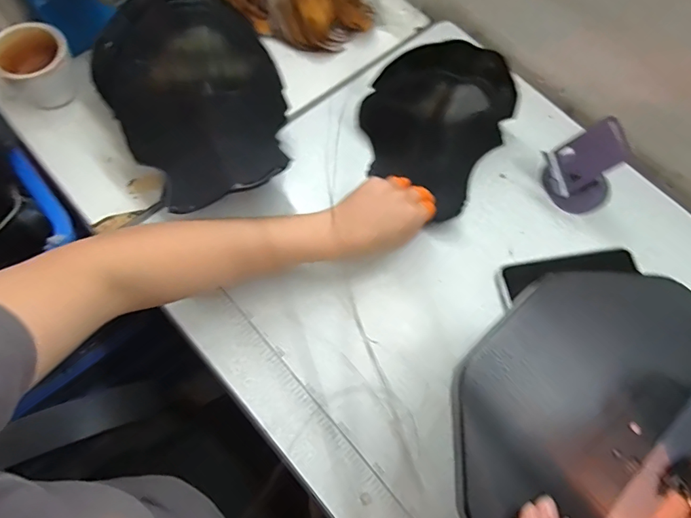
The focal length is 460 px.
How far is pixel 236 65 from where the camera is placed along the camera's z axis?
1.519ft

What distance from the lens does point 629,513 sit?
0.919 ft

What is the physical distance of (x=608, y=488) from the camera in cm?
28.6

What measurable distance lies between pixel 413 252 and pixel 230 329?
0.719 ft

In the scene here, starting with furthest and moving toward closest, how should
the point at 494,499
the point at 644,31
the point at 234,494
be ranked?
the point at 234,494 > the point at 644,31 > the point at 494,499

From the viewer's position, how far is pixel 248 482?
0.580 m

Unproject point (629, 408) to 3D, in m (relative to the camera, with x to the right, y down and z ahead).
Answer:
(0.191, 0.101, 0.311)

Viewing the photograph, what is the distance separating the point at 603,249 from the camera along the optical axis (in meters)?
0.540

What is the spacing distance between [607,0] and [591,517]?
20.69 inches

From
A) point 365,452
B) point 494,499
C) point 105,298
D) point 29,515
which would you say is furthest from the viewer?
point 365,452

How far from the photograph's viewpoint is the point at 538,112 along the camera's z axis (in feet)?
1.973

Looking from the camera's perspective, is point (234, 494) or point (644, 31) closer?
point (644, 31)

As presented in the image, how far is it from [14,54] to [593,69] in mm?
697

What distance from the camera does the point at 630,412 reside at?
0.308 metres

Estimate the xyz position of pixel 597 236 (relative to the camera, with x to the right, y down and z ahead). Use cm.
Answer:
(29.9, -2.6, 54.9)

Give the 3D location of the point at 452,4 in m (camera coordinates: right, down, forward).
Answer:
(0.148, -0.349, 0.635)

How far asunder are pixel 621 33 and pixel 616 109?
0.299 feet

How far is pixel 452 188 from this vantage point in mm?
553

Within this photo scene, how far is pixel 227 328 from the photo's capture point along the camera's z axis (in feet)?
1.596

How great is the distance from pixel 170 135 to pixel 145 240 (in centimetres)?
13.4

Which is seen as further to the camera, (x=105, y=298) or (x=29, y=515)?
(x=105, y=298)

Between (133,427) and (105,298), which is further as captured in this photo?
(133,427)

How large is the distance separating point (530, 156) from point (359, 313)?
0.301 m
